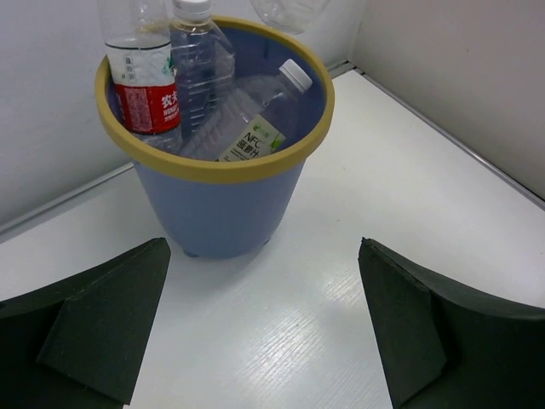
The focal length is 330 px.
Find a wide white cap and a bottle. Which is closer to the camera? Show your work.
Wide white cap: at (290, 68), depth ≈ 36.8 cm
Bottle: at (133, 25), depth ≈ 30.6 cm
Compare the depths: 30.6 < 36.8
Closer to the camera: bottle
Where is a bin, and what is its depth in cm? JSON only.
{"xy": [220, 210], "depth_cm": 37.6}
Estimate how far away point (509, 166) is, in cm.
78.9
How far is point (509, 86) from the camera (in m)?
0.703
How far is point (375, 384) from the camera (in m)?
0.467
